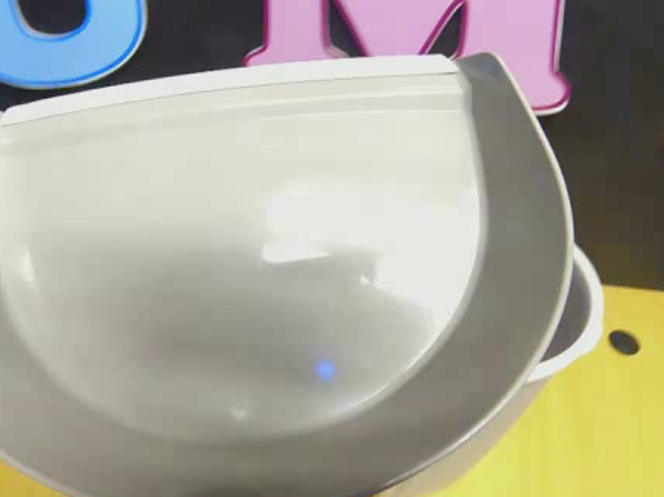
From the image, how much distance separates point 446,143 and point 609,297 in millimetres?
705

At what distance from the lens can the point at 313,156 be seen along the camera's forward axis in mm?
157

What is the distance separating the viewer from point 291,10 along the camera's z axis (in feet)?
1.427

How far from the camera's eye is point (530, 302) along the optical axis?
0.122 m

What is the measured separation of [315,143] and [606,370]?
616mm

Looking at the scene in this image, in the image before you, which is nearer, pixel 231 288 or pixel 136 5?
pixel 231 288

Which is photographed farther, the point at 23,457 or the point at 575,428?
the point at 575,428

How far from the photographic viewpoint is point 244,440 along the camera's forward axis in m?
0.132

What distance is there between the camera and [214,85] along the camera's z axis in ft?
0.531

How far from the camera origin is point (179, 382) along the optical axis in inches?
5.38

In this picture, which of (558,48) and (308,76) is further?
(558,48)

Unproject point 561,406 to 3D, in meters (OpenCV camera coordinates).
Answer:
(0.295, 0.215, 0.538)

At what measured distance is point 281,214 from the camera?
154 millimetres

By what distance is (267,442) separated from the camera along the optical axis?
0.431 feet

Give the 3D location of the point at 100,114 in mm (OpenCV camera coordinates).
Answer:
(-83, -57, 160)

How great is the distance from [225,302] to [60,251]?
6.0 cm

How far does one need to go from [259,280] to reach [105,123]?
0.086m

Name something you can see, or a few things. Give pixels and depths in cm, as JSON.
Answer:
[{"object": "dustpan", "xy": [234, 271], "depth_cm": 15.0}]
